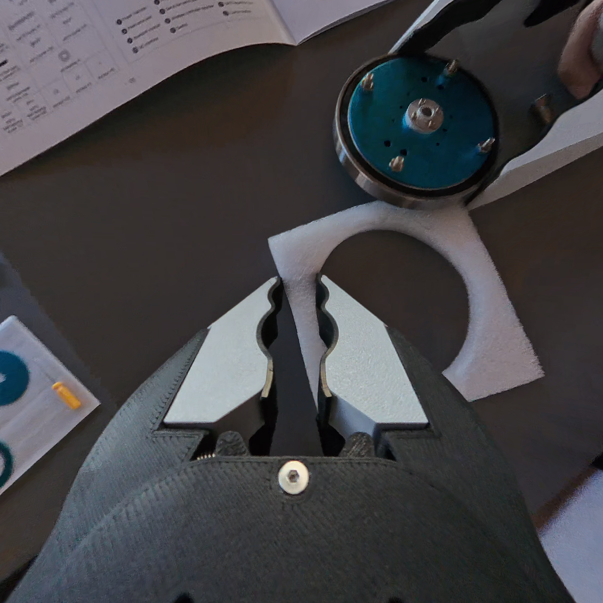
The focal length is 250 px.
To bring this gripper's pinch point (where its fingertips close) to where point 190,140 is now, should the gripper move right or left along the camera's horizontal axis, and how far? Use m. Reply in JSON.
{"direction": "left", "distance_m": 0.067}

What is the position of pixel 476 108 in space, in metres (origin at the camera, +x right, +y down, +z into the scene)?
(0.097, -0.107, 0.140)

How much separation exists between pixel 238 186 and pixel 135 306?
0.094 meters

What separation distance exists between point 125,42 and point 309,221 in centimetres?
14.1

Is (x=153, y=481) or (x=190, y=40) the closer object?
(x=153, y=481)

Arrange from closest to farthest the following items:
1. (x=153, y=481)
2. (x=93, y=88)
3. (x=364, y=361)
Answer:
(x=153, y=481), (x=364, y=361), (x=93, y=88)

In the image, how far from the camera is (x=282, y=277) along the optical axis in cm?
15.2

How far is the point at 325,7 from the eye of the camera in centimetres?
16.5

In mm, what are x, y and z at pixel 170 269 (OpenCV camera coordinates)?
(-78, -19, 150)

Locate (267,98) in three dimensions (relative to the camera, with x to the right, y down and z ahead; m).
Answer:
(-0.022, -0.128, 0.160)

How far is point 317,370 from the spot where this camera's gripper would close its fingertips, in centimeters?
5.7

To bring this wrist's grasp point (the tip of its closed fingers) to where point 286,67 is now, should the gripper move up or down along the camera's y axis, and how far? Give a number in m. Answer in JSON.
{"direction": "up", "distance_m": 0.136}

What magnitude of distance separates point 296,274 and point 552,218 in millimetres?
180

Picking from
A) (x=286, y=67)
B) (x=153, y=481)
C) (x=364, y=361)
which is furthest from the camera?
(x=286, y=67)

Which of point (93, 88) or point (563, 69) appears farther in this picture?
point (563, 69)

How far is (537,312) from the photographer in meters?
0.168

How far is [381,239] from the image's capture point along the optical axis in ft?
0.531

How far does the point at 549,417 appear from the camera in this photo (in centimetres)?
16.5

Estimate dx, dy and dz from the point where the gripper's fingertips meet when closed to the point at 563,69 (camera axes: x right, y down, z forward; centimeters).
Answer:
(17.3, -13.9, 1.4)

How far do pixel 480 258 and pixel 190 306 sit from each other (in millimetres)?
183

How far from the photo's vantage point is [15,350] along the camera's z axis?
14.1cm

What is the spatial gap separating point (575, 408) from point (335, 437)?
16.2cm

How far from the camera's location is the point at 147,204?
0.150 meters

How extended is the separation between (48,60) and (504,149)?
0.284 metres

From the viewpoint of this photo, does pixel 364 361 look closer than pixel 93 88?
Yes

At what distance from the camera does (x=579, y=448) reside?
0.544 feet

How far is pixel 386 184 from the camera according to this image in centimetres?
13.2
